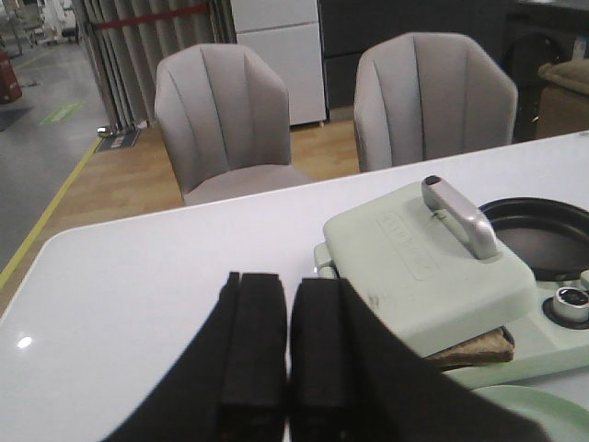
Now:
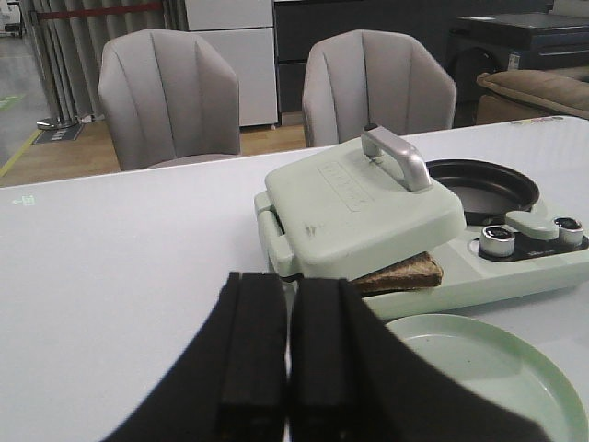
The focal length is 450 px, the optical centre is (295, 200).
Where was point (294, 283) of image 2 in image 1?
hidden
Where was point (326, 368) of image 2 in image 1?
on the gripper
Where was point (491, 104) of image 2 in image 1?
[556, 98]
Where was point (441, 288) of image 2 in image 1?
[512, 363]
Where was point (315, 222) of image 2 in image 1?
[378, 291]
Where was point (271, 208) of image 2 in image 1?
[331, 263]
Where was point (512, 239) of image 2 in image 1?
[587, 305]
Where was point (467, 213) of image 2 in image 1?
[537, 270]
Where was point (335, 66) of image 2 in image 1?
[386, 75]
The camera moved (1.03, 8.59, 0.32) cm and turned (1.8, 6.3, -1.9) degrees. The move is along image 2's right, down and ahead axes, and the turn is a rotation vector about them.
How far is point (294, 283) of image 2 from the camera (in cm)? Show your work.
Same point in image 1: hidden, so can't triangulate
Depth ≈ 45.7 cm
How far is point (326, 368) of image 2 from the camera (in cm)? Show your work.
Same point in image 1: it moves with the camera, so can't triangulate
Depth ≈ 8.4 cm
